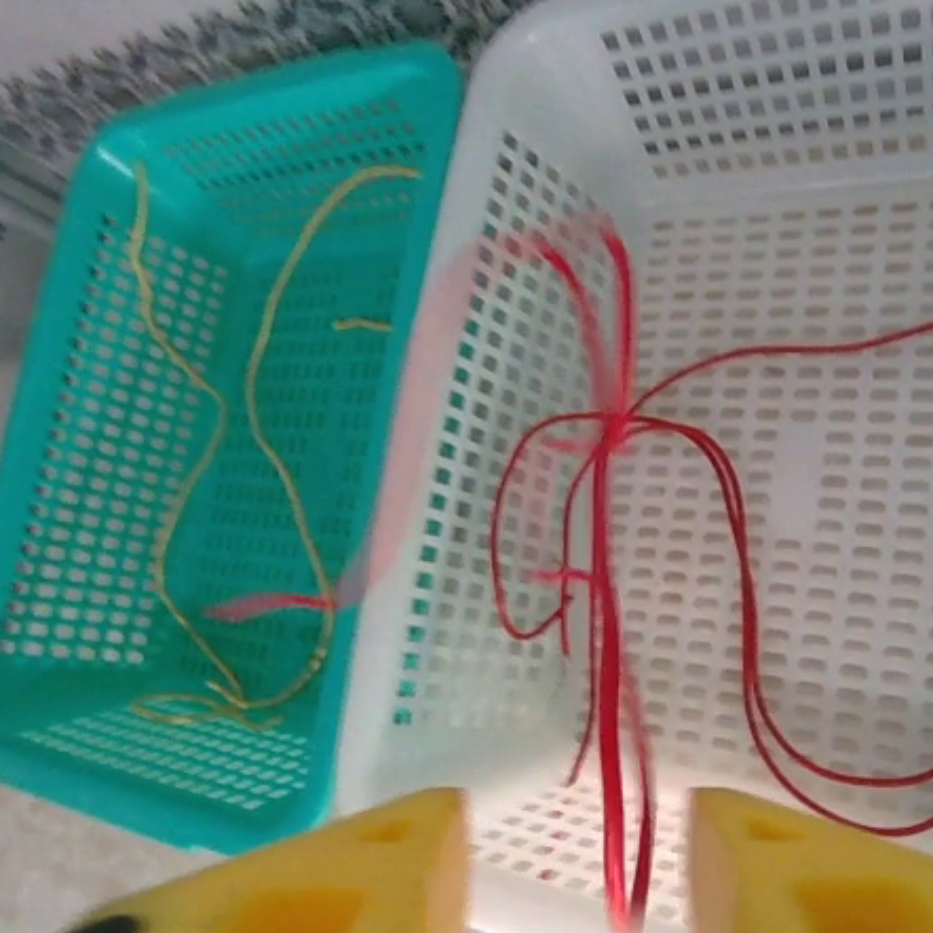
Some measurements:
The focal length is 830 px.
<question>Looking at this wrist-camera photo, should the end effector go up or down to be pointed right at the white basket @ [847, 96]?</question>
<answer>up</answer>
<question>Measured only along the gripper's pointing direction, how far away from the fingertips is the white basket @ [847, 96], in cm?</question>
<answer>~30.4 cm</answer>
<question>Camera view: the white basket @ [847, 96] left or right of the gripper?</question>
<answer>right</answer>
